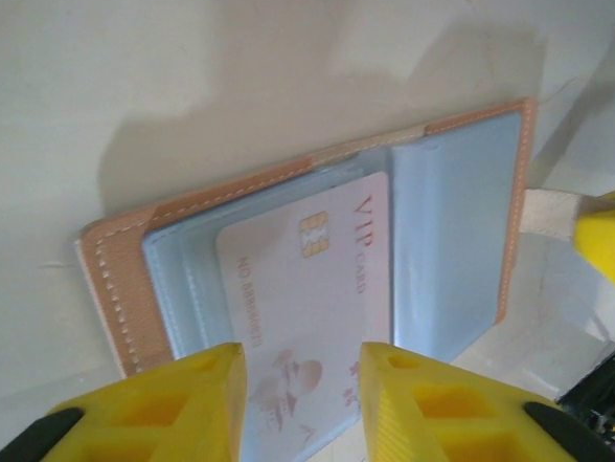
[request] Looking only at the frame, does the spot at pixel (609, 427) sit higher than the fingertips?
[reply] no
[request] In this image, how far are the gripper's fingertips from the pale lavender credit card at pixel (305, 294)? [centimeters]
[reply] 2.3
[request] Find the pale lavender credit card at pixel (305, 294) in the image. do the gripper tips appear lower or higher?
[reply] lower
